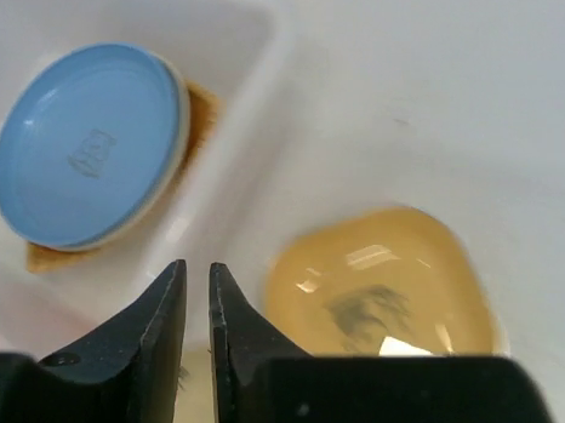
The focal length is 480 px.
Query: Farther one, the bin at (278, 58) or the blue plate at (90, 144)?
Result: The blue plate is the more distant one.
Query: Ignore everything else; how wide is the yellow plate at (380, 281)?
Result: Something like 94 millimeters.
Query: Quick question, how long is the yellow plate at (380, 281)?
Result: Approximately 141 millimeters.
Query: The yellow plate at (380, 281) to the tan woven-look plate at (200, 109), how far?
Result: Straight line: 188 millimeters.
